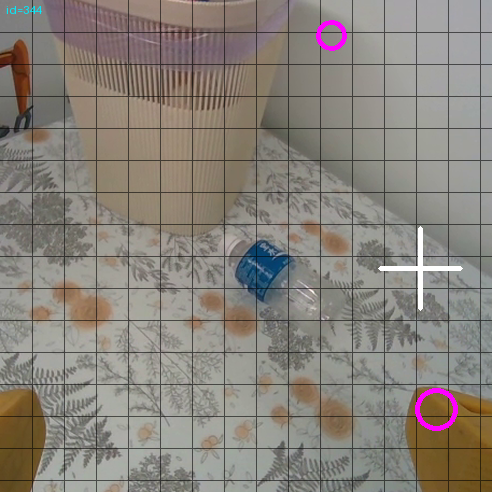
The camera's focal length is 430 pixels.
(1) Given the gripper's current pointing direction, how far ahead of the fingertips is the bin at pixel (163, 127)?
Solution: 39.2 cm
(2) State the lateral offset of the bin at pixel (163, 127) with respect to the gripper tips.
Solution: Left 6.4 cm
